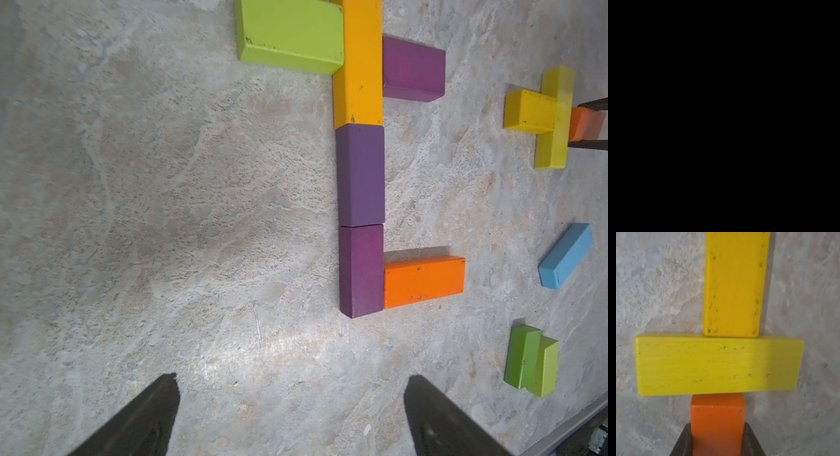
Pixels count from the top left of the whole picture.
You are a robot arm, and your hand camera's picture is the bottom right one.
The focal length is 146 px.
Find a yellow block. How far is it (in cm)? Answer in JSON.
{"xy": [736, 272], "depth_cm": 7.2}
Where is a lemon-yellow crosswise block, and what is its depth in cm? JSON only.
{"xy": [718, 365], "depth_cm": 7.7}
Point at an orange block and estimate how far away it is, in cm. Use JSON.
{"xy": [717, 417], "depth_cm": 7.9}
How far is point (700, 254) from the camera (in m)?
0.080
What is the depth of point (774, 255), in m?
0.088
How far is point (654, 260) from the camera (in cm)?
7.7
